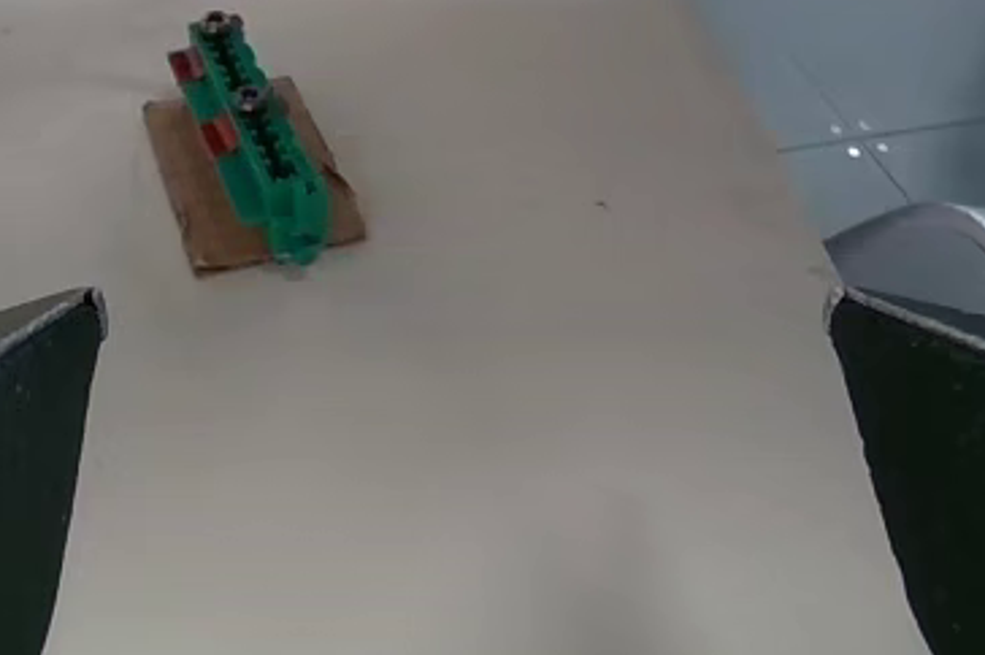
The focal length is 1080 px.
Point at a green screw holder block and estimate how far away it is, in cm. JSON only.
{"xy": [274, 190], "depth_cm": 15.9}
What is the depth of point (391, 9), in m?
0.214
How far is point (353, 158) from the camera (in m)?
0.186
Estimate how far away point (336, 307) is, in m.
0.164
